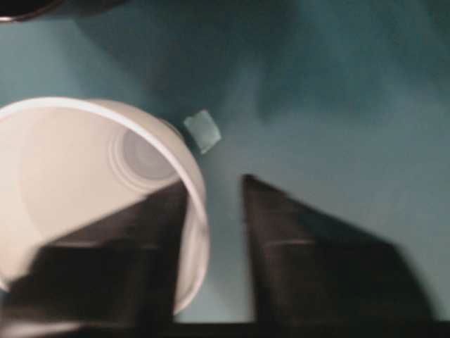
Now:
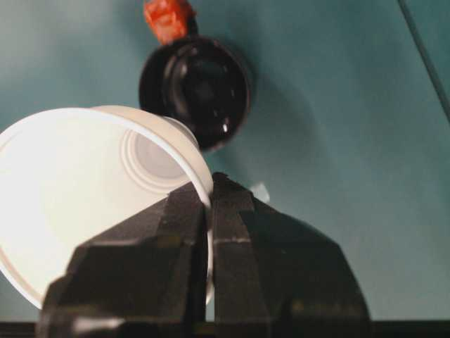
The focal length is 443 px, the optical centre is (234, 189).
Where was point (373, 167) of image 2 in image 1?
[416, 51]
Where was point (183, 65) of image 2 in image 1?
out of view
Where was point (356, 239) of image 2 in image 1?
[388, 192]
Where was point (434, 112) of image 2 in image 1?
out of view
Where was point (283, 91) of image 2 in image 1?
out of view
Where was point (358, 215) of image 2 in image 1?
[391, 148]
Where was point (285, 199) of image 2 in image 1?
[253, 127]
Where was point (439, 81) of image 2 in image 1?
out of view
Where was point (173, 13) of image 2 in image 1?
out of view
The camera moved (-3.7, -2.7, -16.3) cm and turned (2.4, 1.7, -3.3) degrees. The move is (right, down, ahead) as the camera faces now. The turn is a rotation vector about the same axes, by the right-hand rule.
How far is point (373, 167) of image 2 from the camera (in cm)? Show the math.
In image 1: (416, 51)
Lens distortion: small
Corrected for the turn = (416, 51) rotated by (-2.4, -1.7, 3.3) degrees = (406, 83)
Parallax in y = 83 - 167 = -84 px
Pixels from centre = 83 - 189 = -106 px
Depth = (focal length * move down - pixels from centre * move ahead) / parallax = (443 * (-2.7) - (-106) * (-16.3)) / (-84) = (-1196.1 - 1727.8) / (-84) = -2923.9 / (-84) = 34.8 cm
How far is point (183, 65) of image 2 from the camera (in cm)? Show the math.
In image 1: out of view, so can't triangulate
Estimated depth ~ 31.8 cm
